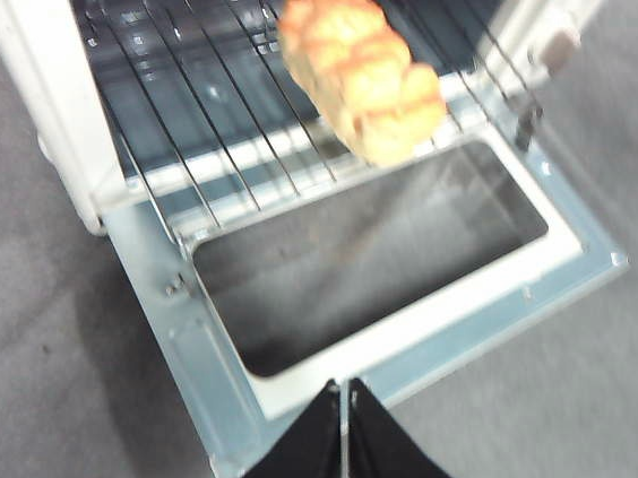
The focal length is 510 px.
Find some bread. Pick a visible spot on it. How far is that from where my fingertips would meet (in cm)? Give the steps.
Where the fingertips would meet: at (345, 375), depth ≈ 13.3 cm
Bread: at (378, 98), depth ≈ 26.4 cm
Forward = object depth − fingertip depth = 26.4 − 13.3 = 13.1 cm
Right of the fingertips ≈ 1.7 cm
Down from the fingertips ≈ -11.6 cm
Total distance = √(forward² + right² + down²) = √(13.1² + 1.7² + (-11.6)²) = 17.6 cm
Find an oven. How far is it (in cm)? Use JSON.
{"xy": [290, 266], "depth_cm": 33.9}
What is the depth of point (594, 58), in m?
0.502
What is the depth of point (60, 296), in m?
0.299
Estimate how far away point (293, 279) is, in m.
0.335
